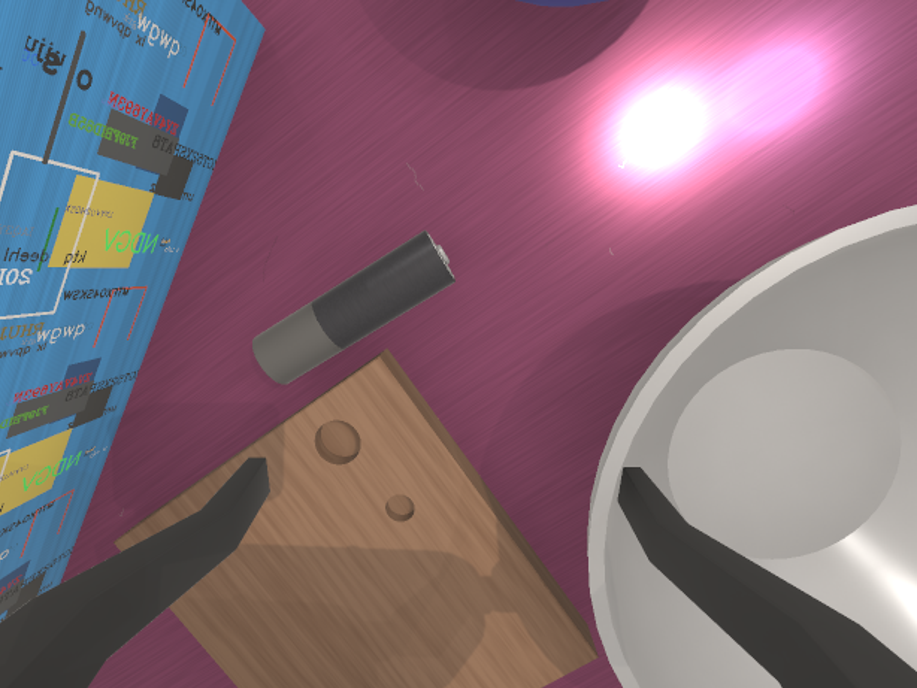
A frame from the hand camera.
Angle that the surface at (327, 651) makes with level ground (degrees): 0°
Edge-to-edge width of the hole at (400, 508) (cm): 1.0 centimeters
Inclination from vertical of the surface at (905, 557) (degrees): 42°
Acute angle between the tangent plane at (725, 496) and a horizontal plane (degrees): 0°
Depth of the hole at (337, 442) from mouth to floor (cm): 0.7 centimeters
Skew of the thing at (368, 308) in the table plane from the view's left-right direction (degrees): 31°
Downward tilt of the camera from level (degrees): 81°
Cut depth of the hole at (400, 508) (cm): 0.5 centimeters
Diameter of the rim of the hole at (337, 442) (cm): 1.5 centimeters
